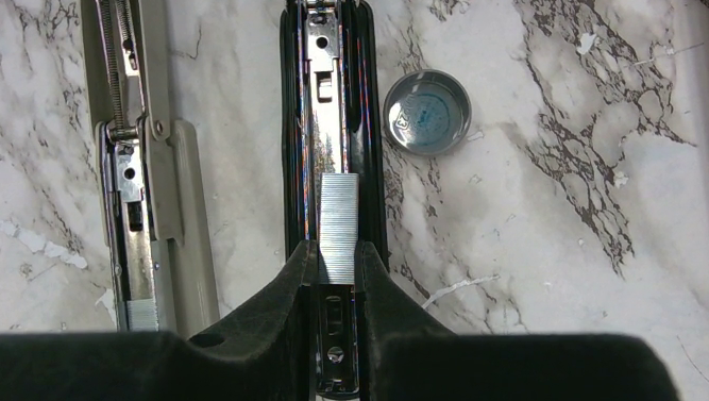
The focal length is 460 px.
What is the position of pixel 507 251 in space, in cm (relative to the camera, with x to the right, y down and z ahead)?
(6.1, 2.0, 18.4)

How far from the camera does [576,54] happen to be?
180 millimetres

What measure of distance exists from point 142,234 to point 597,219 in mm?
174

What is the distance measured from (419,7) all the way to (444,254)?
10.0 centimetres

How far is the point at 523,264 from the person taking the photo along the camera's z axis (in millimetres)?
184

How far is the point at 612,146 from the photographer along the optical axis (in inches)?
7.10

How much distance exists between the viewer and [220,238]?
192mm

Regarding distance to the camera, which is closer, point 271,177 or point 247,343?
point 247,343

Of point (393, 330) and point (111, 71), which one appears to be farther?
point (111, 71)

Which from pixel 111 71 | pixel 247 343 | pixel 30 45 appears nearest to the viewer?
pixel 247 343

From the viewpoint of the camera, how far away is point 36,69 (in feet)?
0.645

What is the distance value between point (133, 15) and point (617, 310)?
217mm

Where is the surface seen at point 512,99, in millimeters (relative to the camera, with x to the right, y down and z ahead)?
(63, -40, 183)

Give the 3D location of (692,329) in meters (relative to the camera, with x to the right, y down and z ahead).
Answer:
(0.133, 0.051, 0.179)

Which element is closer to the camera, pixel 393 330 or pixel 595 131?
pixel 393 330

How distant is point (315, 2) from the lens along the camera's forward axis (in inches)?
6.34

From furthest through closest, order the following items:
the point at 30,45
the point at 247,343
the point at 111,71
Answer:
the point at 30,45 → the point at 111,71 → the point at 247,343

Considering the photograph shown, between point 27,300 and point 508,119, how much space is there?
217 millimetres

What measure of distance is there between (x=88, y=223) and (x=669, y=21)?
251 mm

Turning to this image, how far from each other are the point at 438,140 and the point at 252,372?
132 mm

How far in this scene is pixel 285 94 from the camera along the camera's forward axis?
18.3cm

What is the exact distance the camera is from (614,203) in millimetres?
181

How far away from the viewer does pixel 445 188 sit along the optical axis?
185 millimetres
